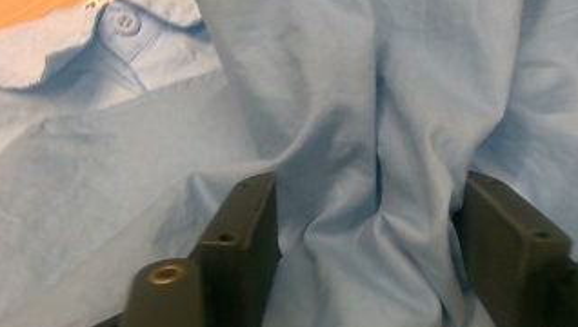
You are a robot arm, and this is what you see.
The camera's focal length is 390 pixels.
Pick the nearer of the spot at (209, 95) and the spot at (217, 298).
The spot at (217, 298) is the nearer one.
Work out whether the spot at (269, 33) or the spot at (20, 73) is the more distant one.
The spot at (20, 73) is further away.
From the spot at (209, 95), how far is the spot at (422, 149)?
About 0.092 m, straight-line.
